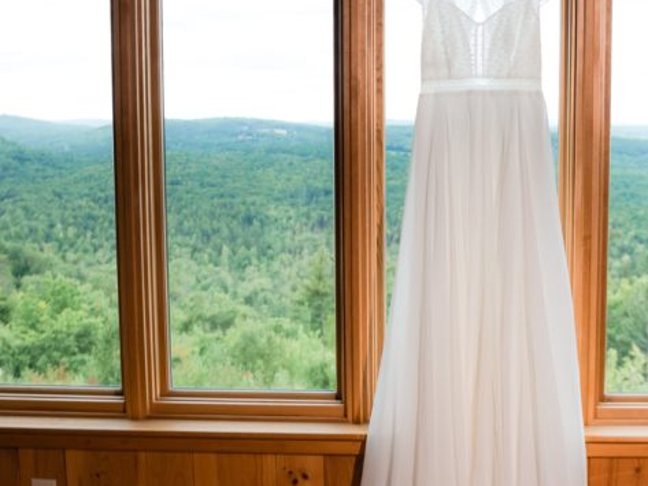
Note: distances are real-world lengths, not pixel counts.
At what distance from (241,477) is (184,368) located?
1.14ft

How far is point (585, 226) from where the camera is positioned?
1743 millimetres

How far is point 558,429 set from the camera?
62.6 inches

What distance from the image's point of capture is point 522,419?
1.60 meters

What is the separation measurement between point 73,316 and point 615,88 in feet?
5.47

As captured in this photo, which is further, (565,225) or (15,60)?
(15,60)

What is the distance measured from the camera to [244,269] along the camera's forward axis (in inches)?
80.6

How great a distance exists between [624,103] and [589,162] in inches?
7.9

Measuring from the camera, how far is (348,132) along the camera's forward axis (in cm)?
185

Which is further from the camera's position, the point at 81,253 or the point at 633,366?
the point at 81,253

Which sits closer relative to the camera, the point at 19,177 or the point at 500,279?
the point at 500,279

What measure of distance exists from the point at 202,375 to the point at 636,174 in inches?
53.4

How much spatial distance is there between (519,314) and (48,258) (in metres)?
1.37

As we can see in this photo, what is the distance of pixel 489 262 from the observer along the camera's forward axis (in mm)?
1629

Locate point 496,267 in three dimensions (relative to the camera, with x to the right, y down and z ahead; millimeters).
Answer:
(419, 61, 1622)

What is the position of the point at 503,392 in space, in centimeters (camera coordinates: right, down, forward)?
(43, 36, 161)

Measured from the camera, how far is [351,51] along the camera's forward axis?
5.97 ft

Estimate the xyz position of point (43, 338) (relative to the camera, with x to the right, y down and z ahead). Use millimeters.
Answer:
(-775, 266, 2224)

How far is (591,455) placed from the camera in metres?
1.77

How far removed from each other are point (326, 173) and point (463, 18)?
59cm

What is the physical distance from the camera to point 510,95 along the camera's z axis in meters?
1.58
